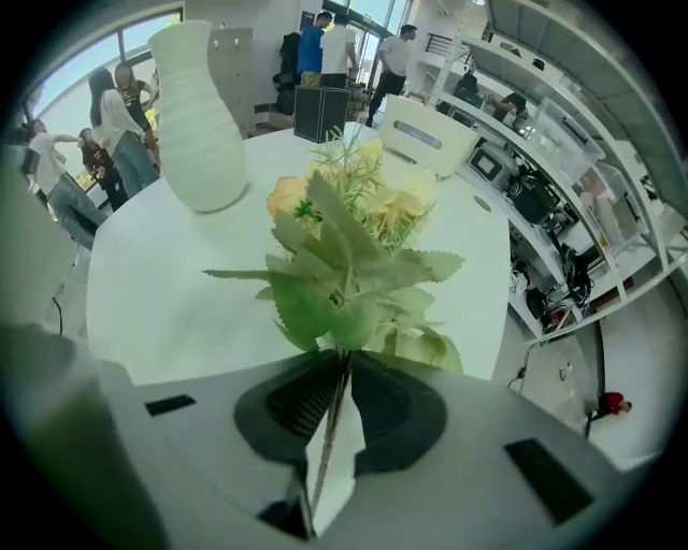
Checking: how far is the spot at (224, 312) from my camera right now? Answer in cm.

11.4 centimeters

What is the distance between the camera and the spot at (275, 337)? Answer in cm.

11.3 centimeters

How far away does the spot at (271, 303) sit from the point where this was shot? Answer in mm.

126 millimeters

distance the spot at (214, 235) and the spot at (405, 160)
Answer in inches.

15.7 inches

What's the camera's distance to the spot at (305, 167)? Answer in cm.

23.7 centimeters

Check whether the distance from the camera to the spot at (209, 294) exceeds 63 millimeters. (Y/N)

Y

